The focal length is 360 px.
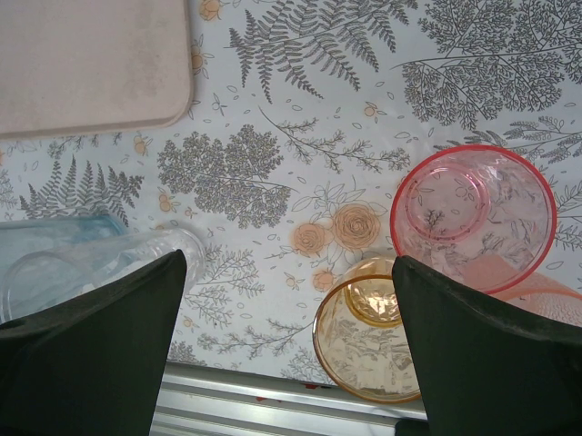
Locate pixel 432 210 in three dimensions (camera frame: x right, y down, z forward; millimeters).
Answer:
(110, -5, 281)

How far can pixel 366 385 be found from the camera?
232 mm

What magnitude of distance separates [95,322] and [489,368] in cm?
8.9

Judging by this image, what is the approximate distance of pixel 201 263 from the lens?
334 millimetres

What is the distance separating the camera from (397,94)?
0.900 ft

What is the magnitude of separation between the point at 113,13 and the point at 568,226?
1.360 feet

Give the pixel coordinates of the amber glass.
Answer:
(364, 341)

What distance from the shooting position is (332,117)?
28.9cm

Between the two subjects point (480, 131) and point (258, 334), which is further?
point (258, 334)

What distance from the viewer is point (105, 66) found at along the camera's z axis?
1.075 feet

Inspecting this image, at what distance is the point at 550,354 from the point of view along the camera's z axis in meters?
0.059

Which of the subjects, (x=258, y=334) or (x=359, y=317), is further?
(x=258, y=334)

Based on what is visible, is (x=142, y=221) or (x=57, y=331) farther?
(x=142, y=221)

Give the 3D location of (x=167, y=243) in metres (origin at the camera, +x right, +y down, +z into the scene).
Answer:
(-0.105, 0.023, 0.299)

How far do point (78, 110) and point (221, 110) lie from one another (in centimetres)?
14.9

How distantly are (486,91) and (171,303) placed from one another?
0.845 feet

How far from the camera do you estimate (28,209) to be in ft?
1.250

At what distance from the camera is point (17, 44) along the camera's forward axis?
13.67 inches
